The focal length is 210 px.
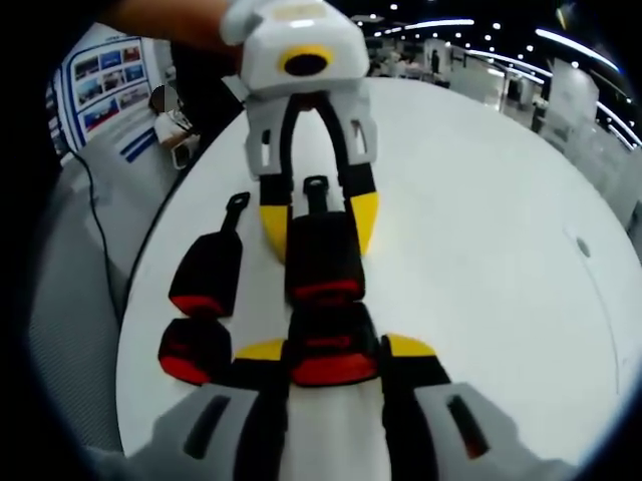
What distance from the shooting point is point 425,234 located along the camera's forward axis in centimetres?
17.8

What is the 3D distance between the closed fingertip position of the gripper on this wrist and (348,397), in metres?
0.038

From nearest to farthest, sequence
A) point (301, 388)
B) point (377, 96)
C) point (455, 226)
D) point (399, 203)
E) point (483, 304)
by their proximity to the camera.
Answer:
point (301, 388) → point (483, 304) → point (455, 226) → point (399, 203) → point (377, 96)

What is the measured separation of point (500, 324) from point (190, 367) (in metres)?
0.218

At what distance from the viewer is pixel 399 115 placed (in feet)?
1.368

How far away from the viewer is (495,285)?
13.7 cm

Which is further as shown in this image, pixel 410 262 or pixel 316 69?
pixel 410 262

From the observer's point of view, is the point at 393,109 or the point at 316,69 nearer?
the point at 316,69

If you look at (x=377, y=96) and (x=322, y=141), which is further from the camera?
(x=377, y=96)

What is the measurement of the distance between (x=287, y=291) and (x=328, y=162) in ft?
0.672

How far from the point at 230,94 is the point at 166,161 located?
121.9 cm

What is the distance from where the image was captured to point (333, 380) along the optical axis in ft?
0.307

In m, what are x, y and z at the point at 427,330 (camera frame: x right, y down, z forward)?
(0.068, 0.058, 0.125)

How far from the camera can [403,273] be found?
0.156 metres

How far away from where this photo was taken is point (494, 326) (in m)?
0.116

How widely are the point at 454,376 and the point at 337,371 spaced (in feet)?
0.268

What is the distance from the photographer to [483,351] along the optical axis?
10.7 centimetres

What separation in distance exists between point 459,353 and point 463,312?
0.105 ft

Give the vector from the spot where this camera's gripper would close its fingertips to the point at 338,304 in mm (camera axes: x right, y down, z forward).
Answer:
(2, -26, 1)

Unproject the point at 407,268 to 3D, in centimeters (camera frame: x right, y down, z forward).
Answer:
(6.3, 1.8, 15.9)

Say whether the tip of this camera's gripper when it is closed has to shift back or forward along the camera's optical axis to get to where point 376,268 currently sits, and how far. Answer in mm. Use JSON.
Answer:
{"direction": "forward", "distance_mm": 36}

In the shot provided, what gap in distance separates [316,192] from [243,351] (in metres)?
0.166

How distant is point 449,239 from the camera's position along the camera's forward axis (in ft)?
0.566

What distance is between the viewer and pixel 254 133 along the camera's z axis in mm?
127

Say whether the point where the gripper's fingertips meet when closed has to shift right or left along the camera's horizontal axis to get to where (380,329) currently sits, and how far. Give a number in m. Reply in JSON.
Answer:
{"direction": "right", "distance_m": 0.031}

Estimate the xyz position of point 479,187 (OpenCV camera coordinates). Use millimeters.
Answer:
(201, -77, 221)

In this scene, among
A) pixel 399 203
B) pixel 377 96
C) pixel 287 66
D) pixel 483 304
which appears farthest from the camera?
pixel 377 96
